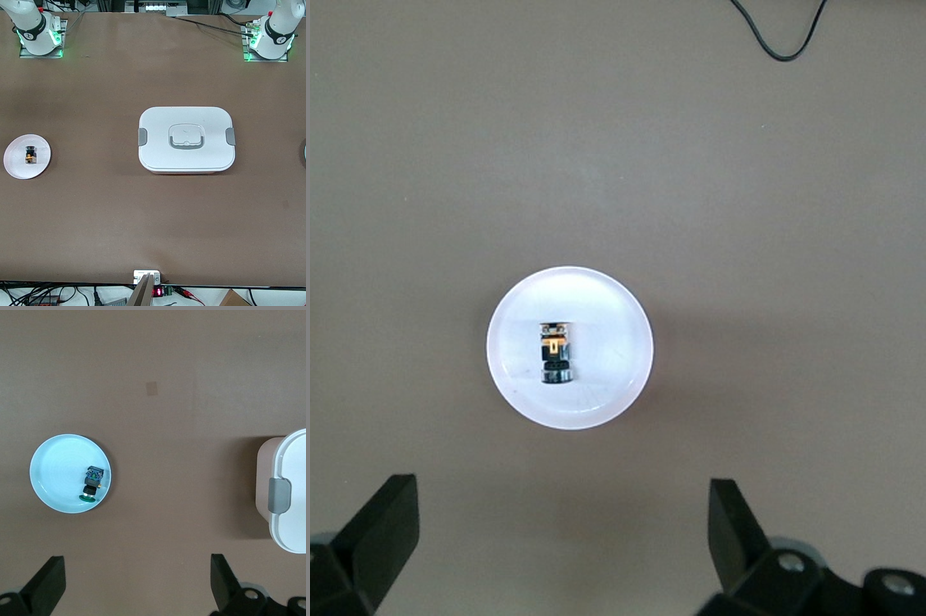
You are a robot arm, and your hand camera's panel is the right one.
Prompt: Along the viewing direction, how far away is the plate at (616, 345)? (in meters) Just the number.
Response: 0.564

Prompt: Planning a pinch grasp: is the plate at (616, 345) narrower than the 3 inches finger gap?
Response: no

